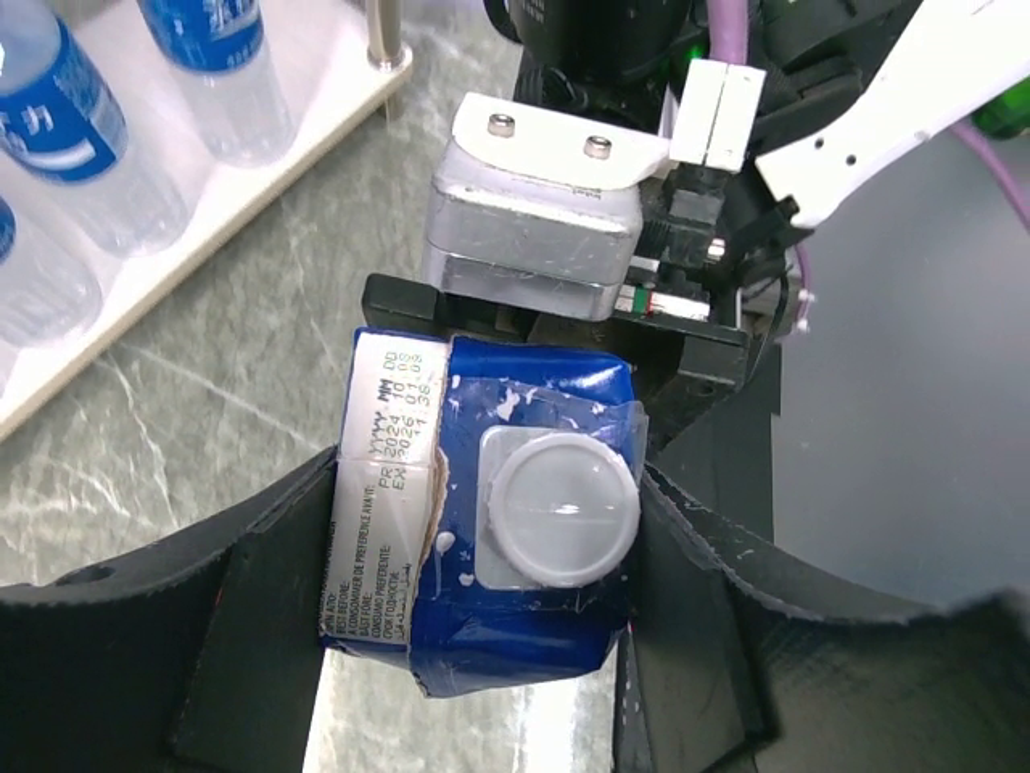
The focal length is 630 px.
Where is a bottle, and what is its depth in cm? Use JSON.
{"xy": [213, 39], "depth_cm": 35.2}
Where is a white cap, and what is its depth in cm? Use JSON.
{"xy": [564, 506], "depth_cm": 11.7}
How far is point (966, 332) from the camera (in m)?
0.58
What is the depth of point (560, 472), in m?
0.12
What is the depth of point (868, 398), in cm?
54.9
